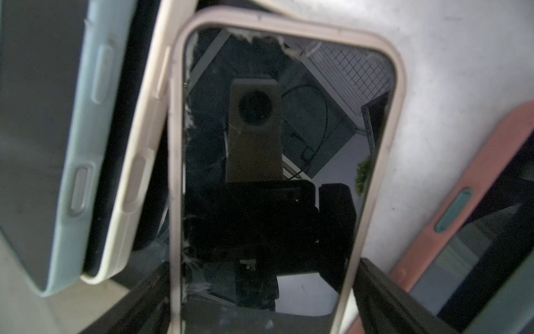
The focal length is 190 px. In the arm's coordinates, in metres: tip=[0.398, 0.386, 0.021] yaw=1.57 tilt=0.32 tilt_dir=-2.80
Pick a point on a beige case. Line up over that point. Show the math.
Beige case: pixel (247, 19)
Going straight down, the gripper lands at: (265, 270)
Error right in the image ≈ -0.005 m
Error up in the image ≈ 0.103 m
Image right, in the arm's axes = (cos(yaw), sin(yaw)) = (cos(1.57), sin(1.57)) = (0.001, 1.000)
Image up, in the arm's axes = (-sin(yaw), cos(yaw)) = (-1.000, 0.001)
Move = error right × image right + error up × image up = -0.005 × (0.001, 1.000) + 0.103 × (-1.000, 0.001) = (-0.103, -0.005) m
New position = tip + move = (0.398, 0.386) + (-0.103, -0.005) = (0.295, 0.381) m
Distance to move = √((-0.103)² + (-0.005)²) = 0.103 m
Lined up before moving (within 0.02 m)? 0.103 ≥ 0.02, so no
